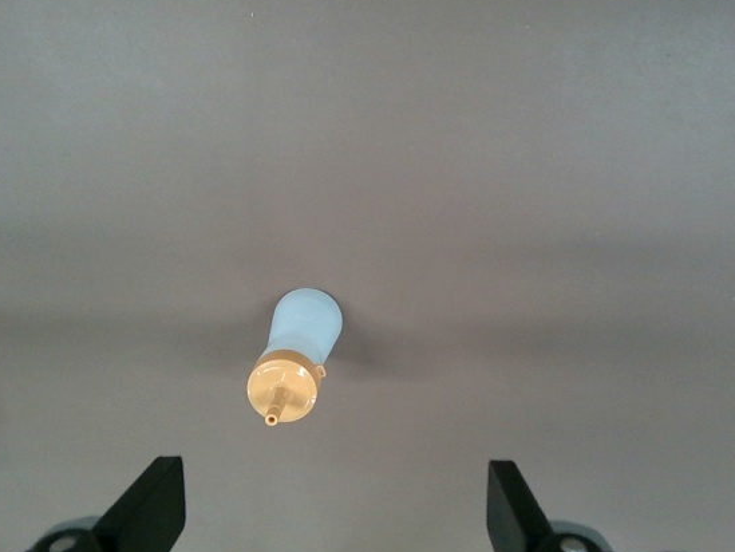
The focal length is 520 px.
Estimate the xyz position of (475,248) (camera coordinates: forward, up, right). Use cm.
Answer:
(51.4, 2.7, 10.8)

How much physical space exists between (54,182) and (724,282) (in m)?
0.677

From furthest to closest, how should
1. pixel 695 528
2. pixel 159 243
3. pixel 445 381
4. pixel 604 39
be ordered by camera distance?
pixel 695 528 > pixel 445 381 > pixel 159 243 > pixel 604 39

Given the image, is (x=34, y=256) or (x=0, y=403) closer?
(x=34, y=256)

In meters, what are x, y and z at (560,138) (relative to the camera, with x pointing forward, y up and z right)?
(0.485, 0.129, 0.181)

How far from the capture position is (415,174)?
49.6cm

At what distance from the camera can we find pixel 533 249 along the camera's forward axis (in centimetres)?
51.4

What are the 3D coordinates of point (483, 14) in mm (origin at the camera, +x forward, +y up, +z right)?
(458, 232, 103)

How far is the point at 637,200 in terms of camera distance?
498 mm

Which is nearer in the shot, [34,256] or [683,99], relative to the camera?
[683,99]

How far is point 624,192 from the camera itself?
49.7 centimetres

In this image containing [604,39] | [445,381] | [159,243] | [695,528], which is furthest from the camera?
[695,528]

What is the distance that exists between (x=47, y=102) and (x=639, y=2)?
546mm

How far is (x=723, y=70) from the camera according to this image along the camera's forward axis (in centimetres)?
46.6

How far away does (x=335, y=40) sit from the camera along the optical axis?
0.467m

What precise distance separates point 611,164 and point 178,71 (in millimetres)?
414

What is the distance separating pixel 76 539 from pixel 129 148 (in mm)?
458

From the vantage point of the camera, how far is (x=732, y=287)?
0.520 meters

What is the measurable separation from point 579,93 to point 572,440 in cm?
36.6

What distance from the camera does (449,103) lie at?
47.8 centimetres

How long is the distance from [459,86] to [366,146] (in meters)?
0.102

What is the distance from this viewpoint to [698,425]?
563 mm

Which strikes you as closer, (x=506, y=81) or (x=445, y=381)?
(x=506, y=81)
